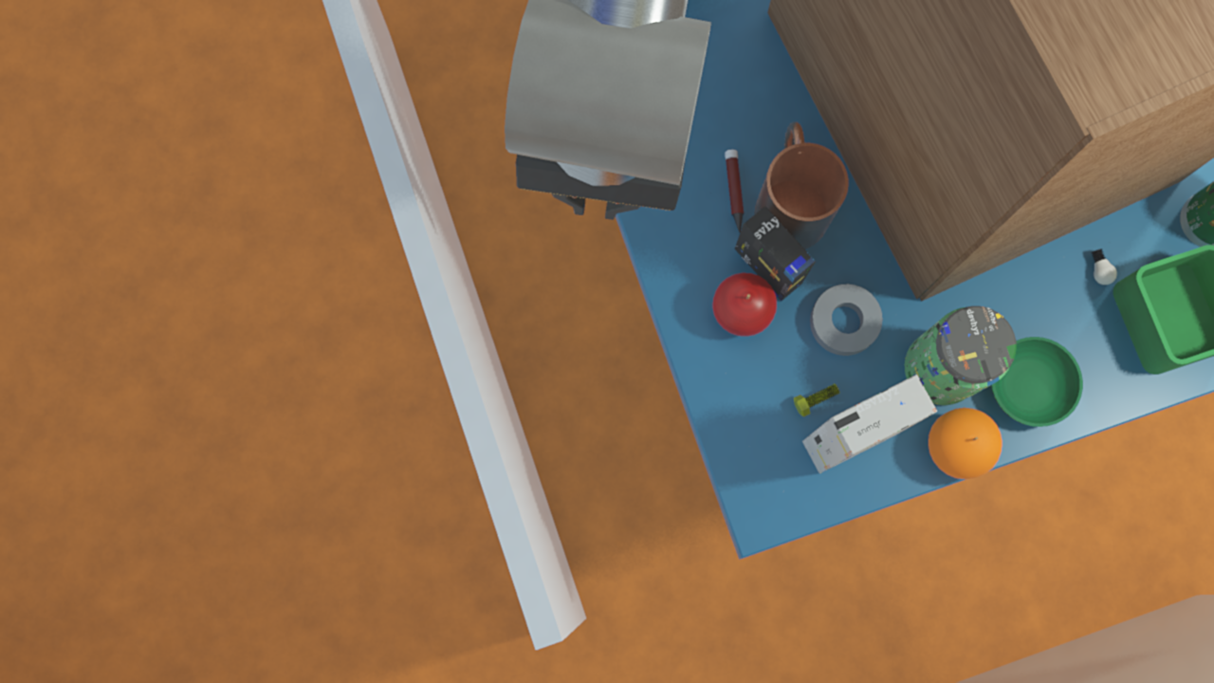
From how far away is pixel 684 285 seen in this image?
1346 mm

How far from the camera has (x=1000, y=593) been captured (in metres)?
1.933

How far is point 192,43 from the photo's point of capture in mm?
2098

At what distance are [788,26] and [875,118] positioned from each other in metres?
0.183

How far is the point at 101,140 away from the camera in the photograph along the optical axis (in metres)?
2.067

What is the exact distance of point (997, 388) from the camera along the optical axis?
1.312m

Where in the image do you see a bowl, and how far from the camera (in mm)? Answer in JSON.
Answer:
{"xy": [1039, 383], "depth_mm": 1322}

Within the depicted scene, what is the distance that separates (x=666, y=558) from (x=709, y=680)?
185mm

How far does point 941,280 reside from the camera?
125.9 cm

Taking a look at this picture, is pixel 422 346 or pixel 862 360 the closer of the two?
pixel 862 360

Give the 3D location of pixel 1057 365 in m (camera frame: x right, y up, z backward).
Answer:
(0.449, -0.024, -1.321)

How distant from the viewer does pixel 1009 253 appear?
1.288m

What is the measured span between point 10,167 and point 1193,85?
177.3cm

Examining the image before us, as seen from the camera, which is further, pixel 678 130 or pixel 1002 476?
pixel 1002 476

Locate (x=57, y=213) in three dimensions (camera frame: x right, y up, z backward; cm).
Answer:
(-84.8, 19.7, -204.5)

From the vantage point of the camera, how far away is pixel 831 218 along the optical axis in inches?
50.02

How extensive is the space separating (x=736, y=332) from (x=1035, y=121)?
1.435 feet

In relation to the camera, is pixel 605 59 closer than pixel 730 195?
Yes
